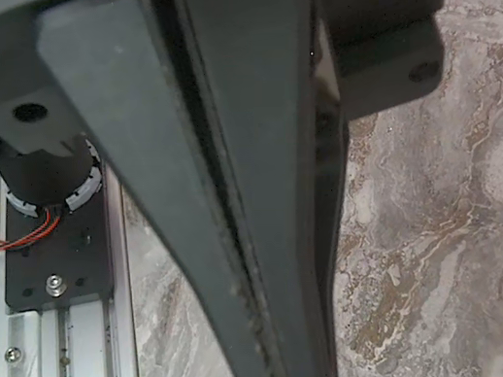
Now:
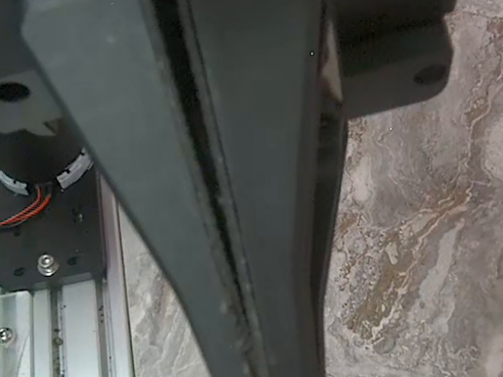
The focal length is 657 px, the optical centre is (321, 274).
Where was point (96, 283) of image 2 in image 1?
[103, 303]
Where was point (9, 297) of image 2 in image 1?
[17, 318]
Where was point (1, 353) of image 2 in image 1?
[9, 372]
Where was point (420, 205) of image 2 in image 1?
[422, 227]
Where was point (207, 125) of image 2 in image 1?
moved
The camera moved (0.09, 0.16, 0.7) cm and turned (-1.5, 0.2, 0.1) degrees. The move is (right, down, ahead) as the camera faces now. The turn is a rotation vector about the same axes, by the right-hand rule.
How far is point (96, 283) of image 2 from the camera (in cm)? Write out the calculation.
Match in image 1: (103, 303)
Lens distortion: small
With the camera's turn undone = (103, 303) rotated by (1.5, -0.2, -0.1) degrees = (101, 286)
Disparity in x = 101 - 96 = 5 px, too small to triangulate
Depth ≈ 44.1 cm
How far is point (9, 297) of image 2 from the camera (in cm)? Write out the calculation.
Match in image 1: (17, 318)
Lens distortion: small
With the camera's turn undone = (17, 318) rotated by (1.5, -0.2, -0.1) degrees = (15, 301)
Disparity in x = 15 - 9 = 6 px, too small to triangulate
Depth ≈ 43.5 cm
